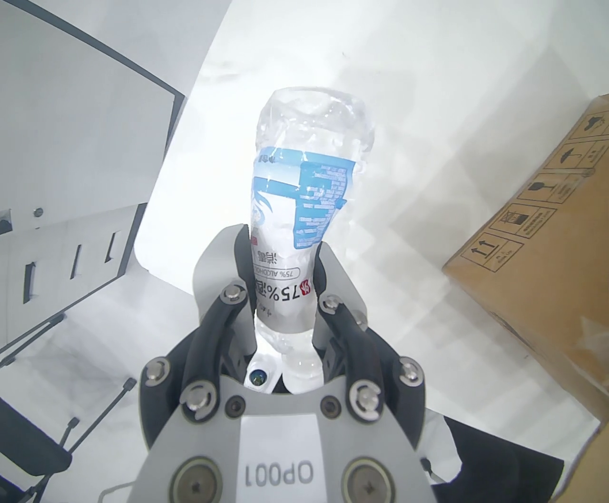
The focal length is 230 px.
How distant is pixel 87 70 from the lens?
392 millimetres

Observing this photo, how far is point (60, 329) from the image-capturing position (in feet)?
3.50

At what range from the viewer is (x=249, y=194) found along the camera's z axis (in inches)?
9.02

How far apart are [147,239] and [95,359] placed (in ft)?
4.41

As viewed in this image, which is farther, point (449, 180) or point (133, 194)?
point (133, 194)

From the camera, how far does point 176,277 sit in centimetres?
25.8

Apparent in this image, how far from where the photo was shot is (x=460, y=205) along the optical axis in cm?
22.3

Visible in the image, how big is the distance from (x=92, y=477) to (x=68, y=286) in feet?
6.56

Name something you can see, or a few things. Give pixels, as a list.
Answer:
- clear bottle (308, 167)

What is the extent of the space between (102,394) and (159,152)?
1.37m

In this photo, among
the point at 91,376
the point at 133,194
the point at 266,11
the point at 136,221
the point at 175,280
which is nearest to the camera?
the point at 266,11

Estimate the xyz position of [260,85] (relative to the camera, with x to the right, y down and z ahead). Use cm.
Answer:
(-2.6, -14.7, 20.1)

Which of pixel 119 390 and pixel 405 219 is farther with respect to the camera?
pixel 119 390

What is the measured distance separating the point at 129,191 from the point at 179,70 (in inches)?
17.26

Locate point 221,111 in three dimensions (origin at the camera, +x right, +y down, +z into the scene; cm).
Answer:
(-6.4, -12.7, 20.9)

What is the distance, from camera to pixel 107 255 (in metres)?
0.78

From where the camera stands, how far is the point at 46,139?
370 millimetres

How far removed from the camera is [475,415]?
0.986 ft
